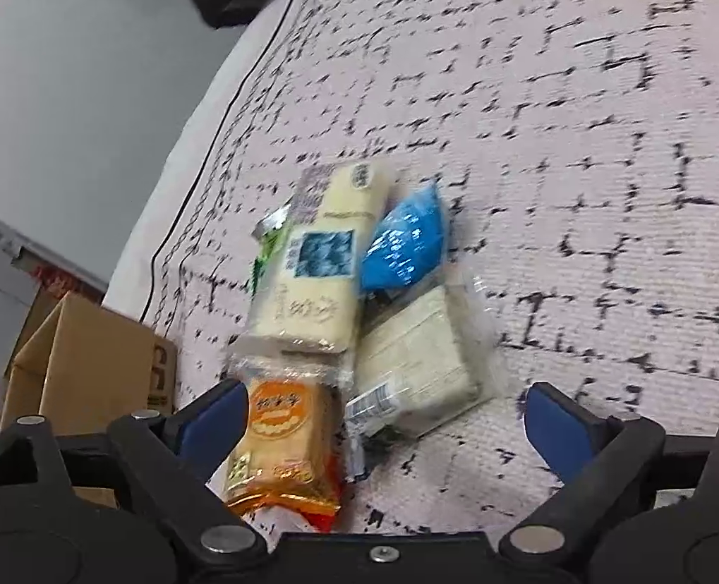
Q: Is the surface at (439, 396) or is the surface at (441, 2) the farther one from the camera?
A: surface at (441, 2)
Q: Can you tell how far the surface at (139, 526) is from the camera? (Unit: cm) Number only.
A: 5.8
Q: Please compute the straight-line distance between the surface at (94, 254) and the surface at (414, 18). (Unit: cm) Number only.
A: 126.8
Q: Is distance camera to the surface at (414, 18) smaller than 20 cm?
A: no
